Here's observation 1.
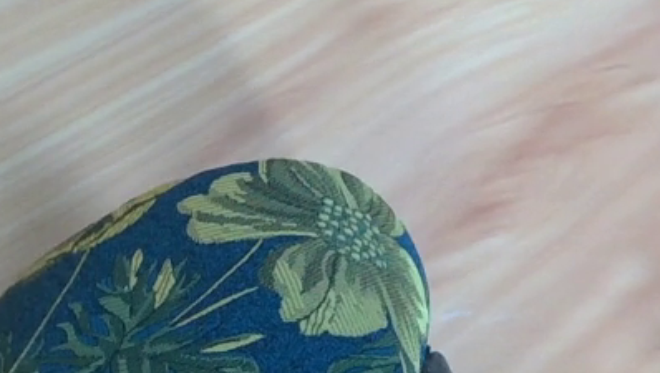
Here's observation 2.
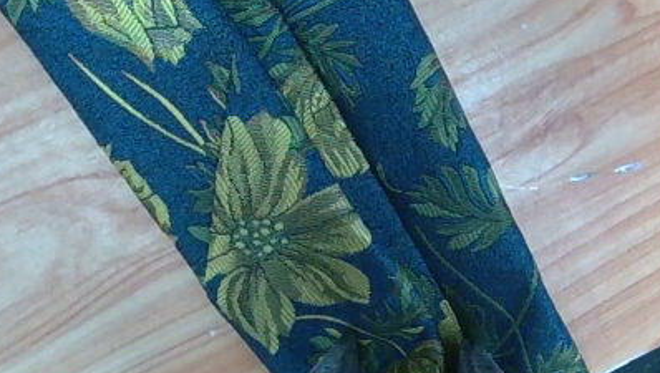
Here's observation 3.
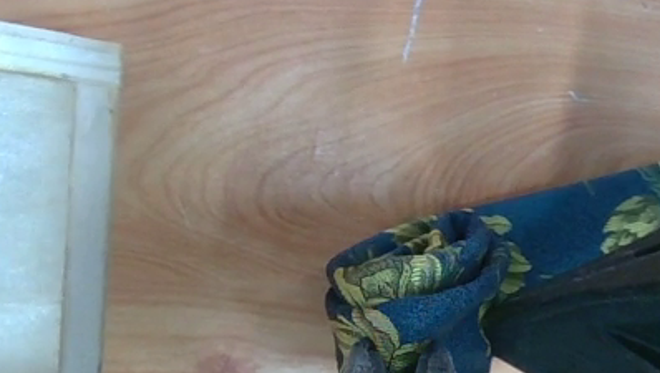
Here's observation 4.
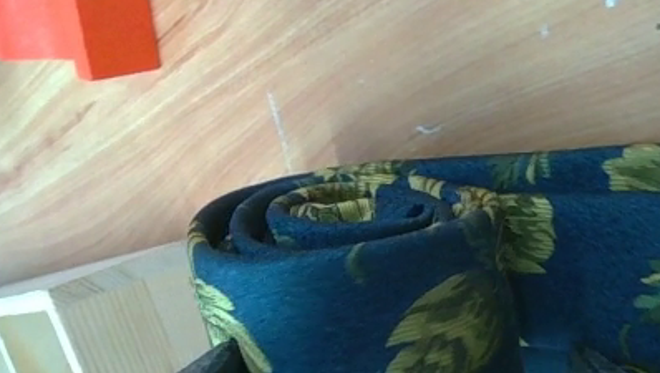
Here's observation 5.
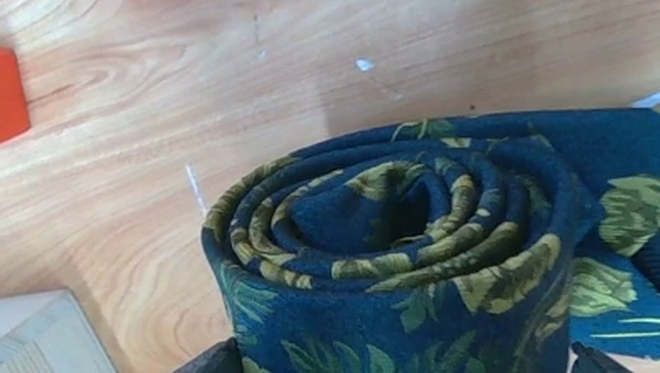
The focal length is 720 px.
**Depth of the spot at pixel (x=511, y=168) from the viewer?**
154 mm

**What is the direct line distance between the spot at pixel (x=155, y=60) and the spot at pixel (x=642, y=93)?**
130 mm

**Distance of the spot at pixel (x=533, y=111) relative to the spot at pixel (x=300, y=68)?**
62 mm

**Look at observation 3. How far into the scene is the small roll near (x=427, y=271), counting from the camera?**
145 mm

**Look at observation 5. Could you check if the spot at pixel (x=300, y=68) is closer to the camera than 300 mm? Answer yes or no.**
yes

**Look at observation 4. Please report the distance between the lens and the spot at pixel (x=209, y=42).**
223 mm

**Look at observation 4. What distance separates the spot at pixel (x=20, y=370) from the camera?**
295 mm

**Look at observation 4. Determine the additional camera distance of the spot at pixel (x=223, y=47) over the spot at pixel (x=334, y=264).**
102 mm

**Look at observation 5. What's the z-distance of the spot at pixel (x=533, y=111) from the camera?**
170 mm

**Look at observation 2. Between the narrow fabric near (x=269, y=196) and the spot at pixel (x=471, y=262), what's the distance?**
42 mm

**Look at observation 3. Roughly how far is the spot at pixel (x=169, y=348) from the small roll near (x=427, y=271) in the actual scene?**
74 mm

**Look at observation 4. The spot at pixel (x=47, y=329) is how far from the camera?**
303 mm

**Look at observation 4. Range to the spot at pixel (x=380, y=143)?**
180 mm

